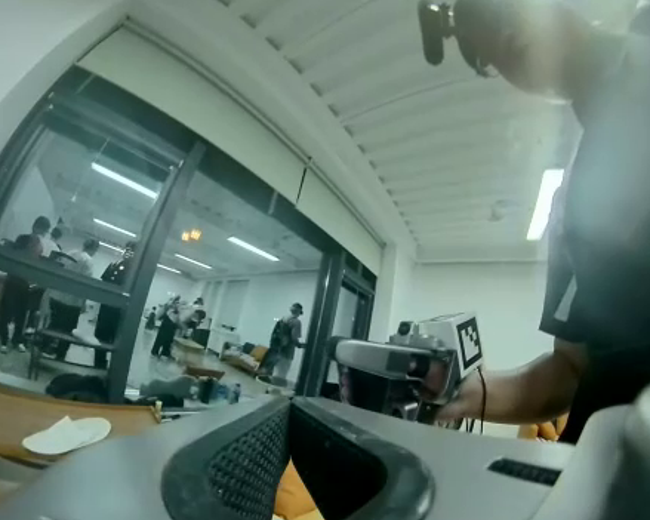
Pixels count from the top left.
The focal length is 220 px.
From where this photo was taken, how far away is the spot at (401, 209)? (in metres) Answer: 2.93m
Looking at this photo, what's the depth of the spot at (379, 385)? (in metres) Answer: 0.22m
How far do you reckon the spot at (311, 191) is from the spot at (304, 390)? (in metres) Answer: 1.88m
